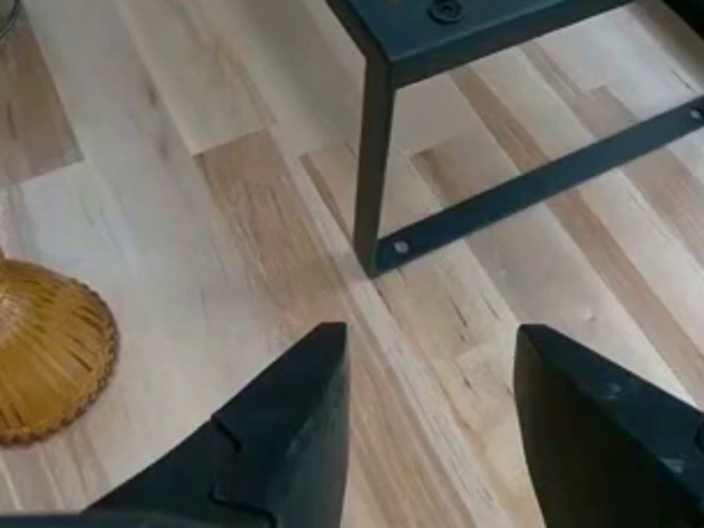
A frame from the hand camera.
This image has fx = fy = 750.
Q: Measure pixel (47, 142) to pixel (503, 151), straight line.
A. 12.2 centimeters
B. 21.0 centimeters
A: B.
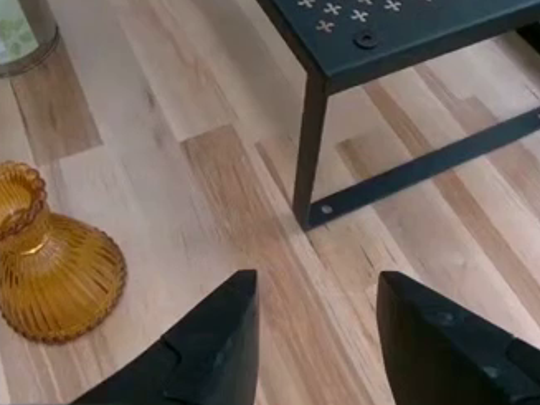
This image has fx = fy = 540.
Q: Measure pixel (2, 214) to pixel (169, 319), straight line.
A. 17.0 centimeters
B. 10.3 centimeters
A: B.
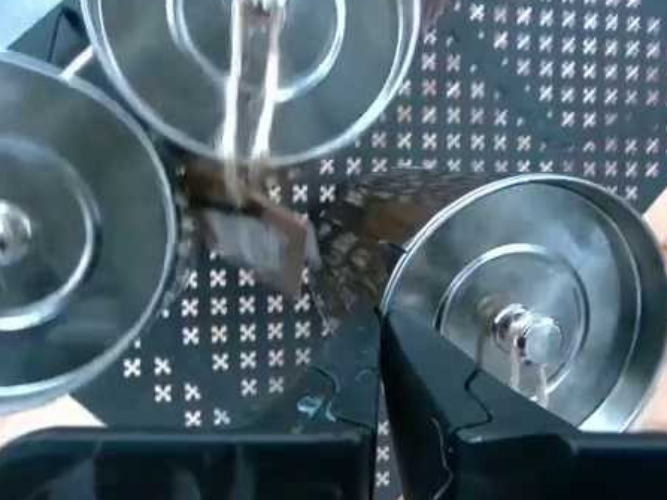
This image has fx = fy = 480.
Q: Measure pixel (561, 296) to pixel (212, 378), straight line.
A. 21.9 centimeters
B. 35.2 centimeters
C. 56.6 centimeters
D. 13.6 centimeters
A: D.
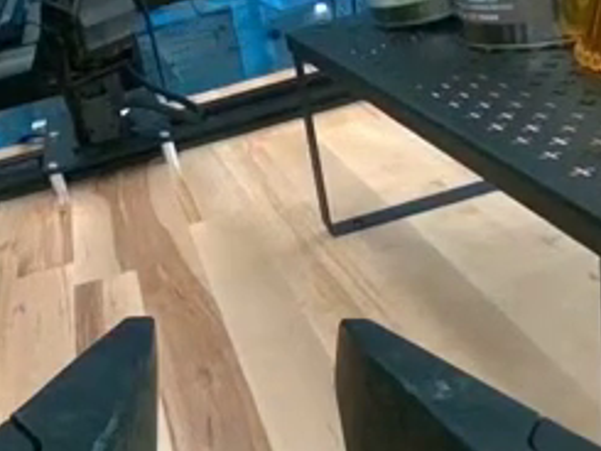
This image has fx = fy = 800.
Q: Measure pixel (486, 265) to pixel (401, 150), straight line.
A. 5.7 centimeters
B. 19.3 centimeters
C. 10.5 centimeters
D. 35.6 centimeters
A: B.
